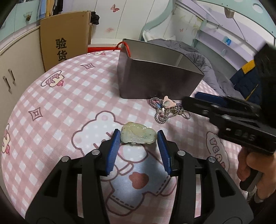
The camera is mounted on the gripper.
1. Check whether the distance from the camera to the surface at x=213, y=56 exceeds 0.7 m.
yes
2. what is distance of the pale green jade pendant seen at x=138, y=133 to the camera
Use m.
roughly 0.126 m
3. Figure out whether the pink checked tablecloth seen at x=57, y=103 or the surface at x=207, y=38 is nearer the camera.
the pink checked tablecloth seen at x=57, y=103
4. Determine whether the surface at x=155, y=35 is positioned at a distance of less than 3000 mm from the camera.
yes
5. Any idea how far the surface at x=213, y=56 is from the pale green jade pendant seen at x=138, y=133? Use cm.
roughly 208.3 cm
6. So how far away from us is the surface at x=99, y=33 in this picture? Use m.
roughly 1.195 m
